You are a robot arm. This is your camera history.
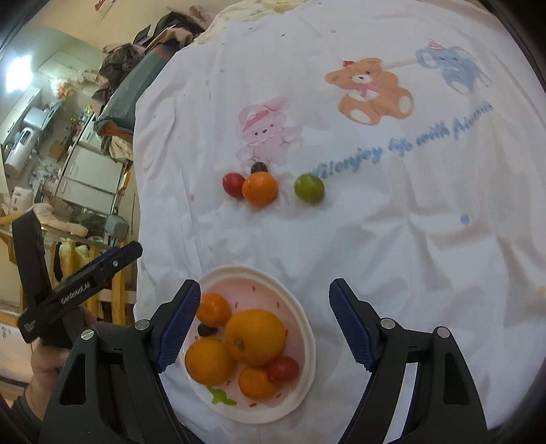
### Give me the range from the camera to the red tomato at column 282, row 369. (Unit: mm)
168

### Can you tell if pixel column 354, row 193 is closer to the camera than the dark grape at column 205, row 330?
yes

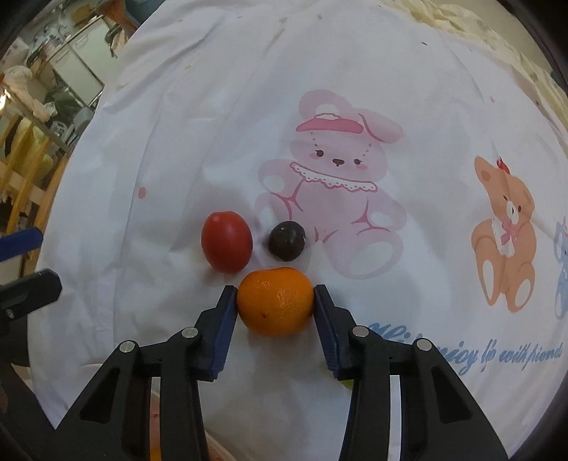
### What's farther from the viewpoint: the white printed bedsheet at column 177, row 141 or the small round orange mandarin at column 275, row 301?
white printed bedsheet

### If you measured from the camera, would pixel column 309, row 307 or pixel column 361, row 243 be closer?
pixel column 309, row 307

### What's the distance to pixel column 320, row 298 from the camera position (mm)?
106

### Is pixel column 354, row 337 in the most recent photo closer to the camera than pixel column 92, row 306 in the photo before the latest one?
yes

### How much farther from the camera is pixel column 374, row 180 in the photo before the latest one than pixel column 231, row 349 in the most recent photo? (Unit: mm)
67

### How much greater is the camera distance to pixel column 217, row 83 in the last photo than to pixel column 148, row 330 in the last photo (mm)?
50

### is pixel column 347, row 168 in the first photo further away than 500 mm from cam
no

